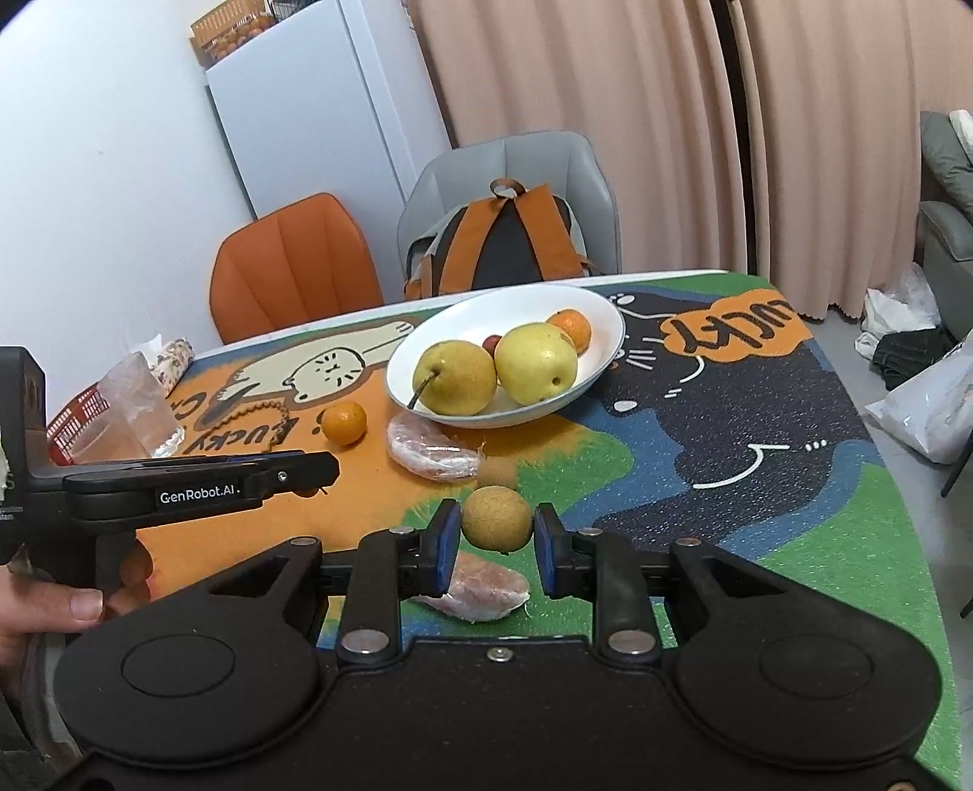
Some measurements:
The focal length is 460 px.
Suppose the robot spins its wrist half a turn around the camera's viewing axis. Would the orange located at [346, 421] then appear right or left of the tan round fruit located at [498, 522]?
Right.

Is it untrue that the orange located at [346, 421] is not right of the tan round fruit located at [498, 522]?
No.

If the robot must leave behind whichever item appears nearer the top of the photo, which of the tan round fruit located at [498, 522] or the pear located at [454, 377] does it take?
The tan round fruit.

